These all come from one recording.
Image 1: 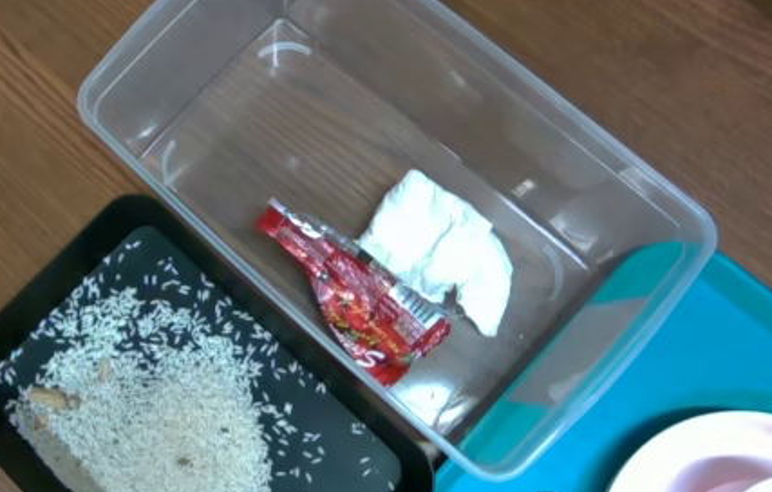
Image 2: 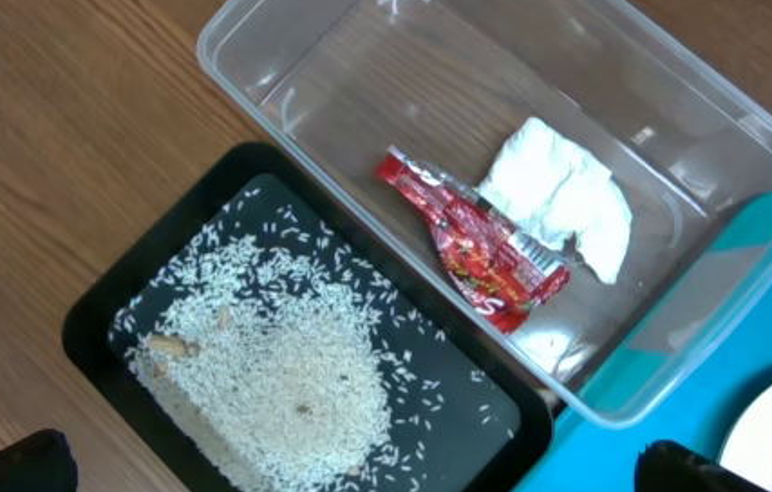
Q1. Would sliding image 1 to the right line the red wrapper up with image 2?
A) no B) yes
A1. B)

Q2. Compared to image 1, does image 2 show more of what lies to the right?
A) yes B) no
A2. B)

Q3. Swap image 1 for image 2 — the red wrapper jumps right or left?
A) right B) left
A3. A)

